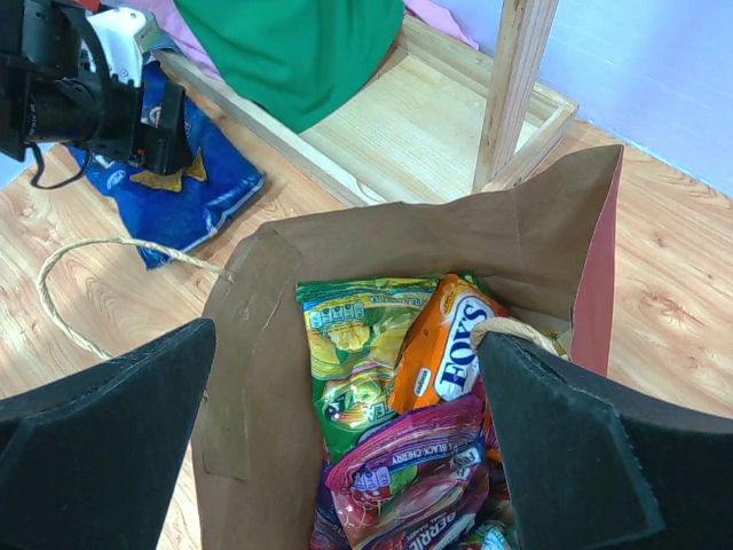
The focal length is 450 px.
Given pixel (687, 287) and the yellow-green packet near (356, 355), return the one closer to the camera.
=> Closer: the yellow-green packet near (356, 355)
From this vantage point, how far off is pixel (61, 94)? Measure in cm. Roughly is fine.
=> Close to 39 cm.
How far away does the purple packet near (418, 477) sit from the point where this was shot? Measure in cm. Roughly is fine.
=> It's about 29 cm away.
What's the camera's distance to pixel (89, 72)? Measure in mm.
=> About 409 mm from the camera.
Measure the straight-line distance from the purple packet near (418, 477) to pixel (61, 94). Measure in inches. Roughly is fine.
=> About 17 in apart.
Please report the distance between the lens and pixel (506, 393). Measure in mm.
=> 121 mm from the camera.
